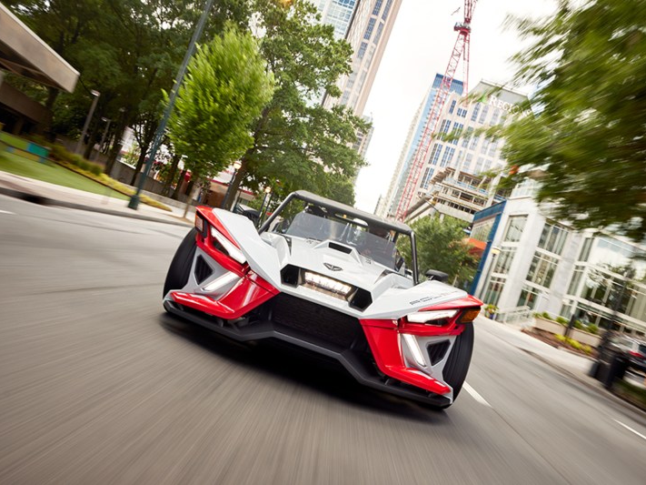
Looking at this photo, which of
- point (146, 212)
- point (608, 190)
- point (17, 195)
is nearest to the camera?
point (608, 190)

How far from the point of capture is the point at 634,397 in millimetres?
11003

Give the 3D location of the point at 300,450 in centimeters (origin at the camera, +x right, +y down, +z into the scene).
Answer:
(-10, 96, 229)

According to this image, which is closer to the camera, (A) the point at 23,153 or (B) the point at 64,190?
(B) the point at 64,190

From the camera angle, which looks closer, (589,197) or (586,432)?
(586,432)

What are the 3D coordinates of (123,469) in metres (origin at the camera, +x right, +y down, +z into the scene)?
(-0.67, 0.76, 1.66)

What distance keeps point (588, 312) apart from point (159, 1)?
3935cm

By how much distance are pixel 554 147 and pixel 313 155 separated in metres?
26.2

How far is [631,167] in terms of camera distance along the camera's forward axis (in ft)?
21.8

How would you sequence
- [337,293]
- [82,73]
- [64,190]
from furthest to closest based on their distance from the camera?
1. [82,73]
2. [64,190]
3. [337,293]

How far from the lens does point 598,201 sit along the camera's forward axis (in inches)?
294

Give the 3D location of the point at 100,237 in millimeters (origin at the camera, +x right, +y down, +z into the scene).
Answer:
(-3577, -87, 7947)

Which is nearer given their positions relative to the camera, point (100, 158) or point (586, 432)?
point (586, 432)

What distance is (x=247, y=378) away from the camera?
3082mm

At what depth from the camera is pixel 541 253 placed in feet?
137

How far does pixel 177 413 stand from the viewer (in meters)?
2.29

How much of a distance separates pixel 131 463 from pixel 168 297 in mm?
1793

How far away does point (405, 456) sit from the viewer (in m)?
2.64

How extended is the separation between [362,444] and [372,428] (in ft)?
1.04

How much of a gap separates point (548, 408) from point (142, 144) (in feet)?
136

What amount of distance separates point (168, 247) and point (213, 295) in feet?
24.1

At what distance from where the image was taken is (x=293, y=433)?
2.46 metres

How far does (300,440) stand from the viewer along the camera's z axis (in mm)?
2391
